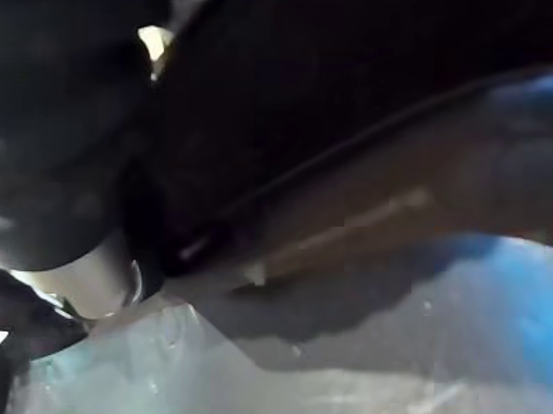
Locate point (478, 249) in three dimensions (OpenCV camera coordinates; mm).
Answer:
(36, 8, 84)

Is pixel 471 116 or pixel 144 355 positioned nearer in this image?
pixel 471 116

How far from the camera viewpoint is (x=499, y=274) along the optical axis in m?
0.08

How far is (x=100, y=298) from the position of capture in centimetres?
10.1

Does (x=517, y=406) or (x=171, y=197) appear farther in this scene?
(x=171, y=197)

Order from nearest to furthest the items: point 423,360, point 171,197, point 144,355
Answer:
point 423,360
point 171,197
point 144,355

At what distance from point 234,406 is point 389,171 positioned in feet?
0.23

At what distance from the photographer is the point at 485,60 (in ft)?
0.30

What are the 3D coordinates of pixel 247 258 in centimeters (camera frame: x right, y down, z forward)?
(-0.7, 1.3, 11.0)

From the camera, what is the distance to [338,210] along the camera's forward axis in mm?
100

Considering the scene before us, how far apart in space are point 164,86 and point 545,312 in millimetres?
84

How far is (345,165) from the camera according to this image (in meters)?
0.10

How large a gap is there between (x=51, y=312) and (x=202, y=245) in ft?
0.34

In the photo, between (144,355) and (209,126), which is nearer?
(209,126)

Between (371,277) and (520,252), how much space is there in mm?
27

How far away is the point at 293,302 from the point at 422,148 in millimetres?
45

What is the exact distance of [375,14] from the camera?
8.9 cm

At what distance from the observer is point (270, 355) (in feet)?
0.36

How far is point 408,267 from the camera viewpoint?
0.09 metres

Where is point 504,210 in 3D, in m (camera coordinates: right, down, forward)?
(0.040, 0.001, 0.083)

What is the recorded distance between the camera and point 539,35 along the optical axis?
0.08 metres

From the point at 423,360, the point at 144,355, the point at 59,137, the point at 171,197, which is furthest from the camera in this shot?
the point at 144,355

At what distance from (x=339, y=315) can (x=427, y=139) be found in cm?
4.1
